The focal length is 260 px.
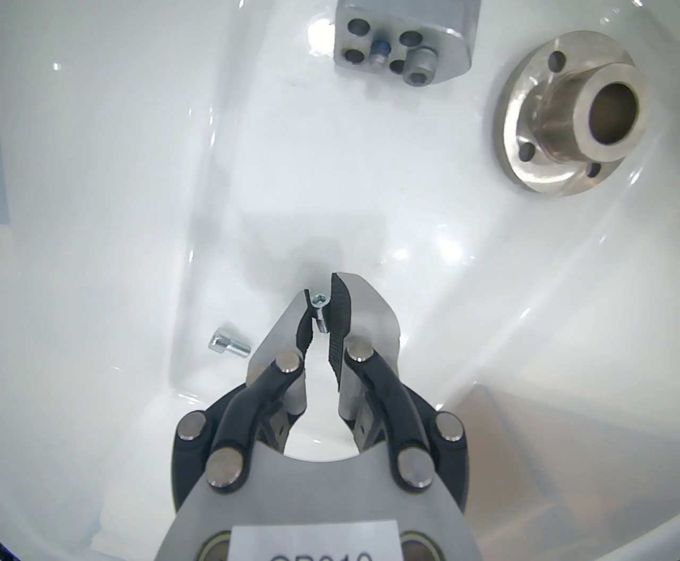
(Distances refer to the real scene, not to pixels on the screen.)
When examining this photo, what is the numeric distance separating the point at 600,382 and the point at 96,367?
0.339 meters

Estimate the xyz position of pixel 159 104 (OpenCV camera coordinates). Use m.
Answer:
(-0.070, -0.071, 0.096)

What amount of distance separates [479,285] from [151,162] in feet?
0.540

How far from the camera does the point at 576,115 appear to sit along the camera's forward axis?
73mm

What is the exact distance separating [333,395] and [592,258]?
165 mm

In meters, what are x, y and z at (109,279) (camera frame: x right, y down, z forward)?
(-0.121, -0.001, 0.133)

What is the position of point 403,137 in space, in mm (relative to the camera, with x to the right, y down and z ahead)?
(28, -57, 100)

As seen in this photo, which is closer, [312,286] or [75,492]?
[312,286]

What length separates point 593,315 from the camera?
134 millimetres

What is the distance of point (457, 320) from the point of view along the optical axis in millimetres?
139

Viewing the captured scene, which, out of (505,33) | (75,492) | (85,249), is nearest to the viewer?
(505,33)

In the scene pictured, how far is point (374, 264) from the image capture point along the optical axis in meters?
0.126

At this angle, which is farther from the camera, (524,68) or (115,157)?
(115,157)

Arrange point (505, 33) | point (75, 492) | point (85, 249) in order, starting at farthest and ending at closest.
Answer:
point (75, 492) > point (85, 249) > point (505, 33)

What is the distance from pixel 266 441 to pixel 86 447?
0.262m

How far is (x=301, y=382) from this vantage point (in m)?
0.083

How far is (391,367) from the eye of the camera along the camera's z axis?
3.36 inches

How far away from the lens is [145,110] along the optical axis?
0.318 feet

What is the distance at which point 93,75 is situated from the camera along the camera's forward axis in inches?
3.55

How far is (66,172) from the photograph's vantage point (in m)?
0.108

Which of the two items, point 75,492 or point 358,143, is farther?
point 75,492

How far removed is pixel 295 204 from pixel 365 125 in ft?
0.143

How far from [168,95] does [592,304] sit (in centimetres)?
22.8
